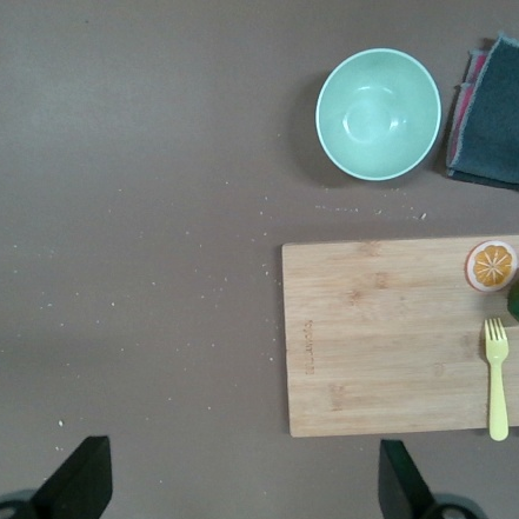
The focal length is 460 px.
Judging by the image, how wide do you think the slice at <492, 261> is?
Around 2.2 inches
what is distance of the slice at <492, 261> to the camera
Around 19.8 inches
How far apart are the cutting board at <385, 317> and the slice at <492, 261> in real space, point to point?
Around 5.2 inches
